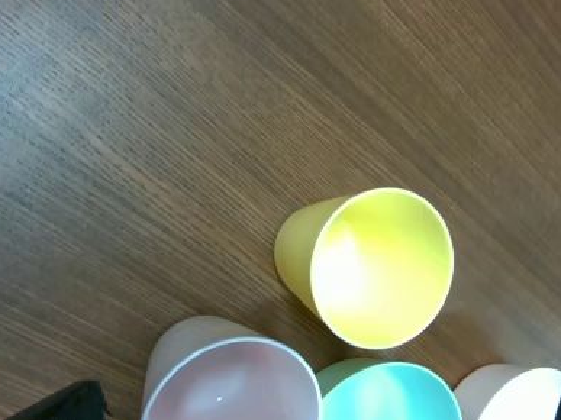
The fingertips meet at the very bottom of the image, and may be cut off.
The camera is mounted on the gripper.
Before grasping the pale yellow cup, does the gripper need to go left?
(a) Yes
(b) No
(b) No
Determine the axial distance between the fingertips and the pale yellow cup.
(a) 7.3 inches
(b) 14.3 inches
(a) 7.3 inches
